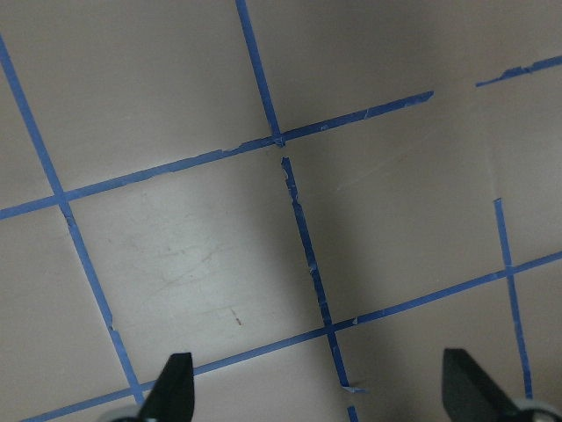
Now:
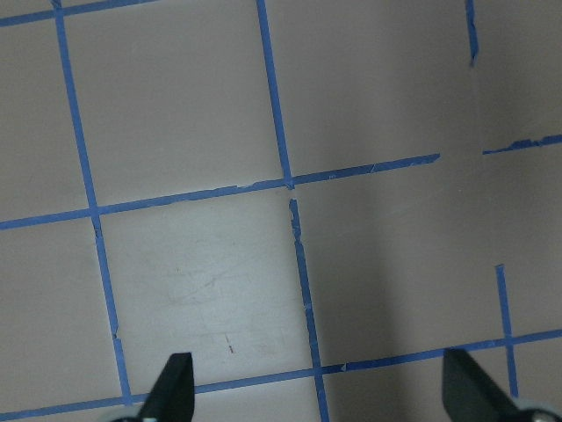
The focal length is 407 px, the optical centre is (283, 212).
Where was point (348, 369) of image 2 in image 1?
[359, 322]
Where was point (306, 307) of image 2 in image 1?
[312, 268]
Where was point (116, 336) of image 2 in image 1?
[112, 328]
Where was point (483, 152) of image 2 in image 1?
[476, 84]
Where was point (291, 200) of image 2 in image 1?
[283, 159]
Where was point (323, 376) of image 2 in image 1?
[336, 333]
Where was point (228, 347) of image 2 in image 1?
[235, 320]
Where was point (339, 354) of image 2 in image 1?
[349, 309]
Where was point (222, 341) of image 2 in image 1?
[228, 315]
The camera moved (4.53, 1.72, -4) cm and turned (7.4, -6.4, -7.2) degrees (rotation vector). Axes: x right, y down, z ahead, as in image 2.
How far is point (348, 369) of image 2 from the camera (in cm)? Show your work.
In image 1: (359, 322)
Lens distortion: small
Corrected for the turn = (359, 322) rotated by (-7.4, 6.4, 7.2) degrees = (393, 397)
Parallax in x = 393 − 348 = 45 px
Pixels from centre = 393 − 283 = 110 px
Depth = (focal length × move right − pixels from centre × move ahead) ÷ parallax = (407 × 4.53 − 110 × (-4)) ÷ 45 = (1843.71 − (-440)) ÷ 45 = 2283.71 ÷ 45 = 50.7 cm
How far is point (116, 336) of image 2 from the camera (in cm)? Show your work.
In image 1: (112, 328)
Lens distortion: small
Corrected for the turn = (112, 328) rotated by (-7.4, 6.4, 7.2) degrees = (141, 361)
Parallax in x = 141 − 116 = 25 px
Pixels from centre = 141 − 283 = -142 px
Depth = (focal length × move right − pixels from centre × move ahead) ÷ parallax = (407 × 4.53 − (-142) × (-4)) ÷ 25 = (1843.71 − 568) ÷ 25 = 1275.71 ÷ 25 = 51.0 cm
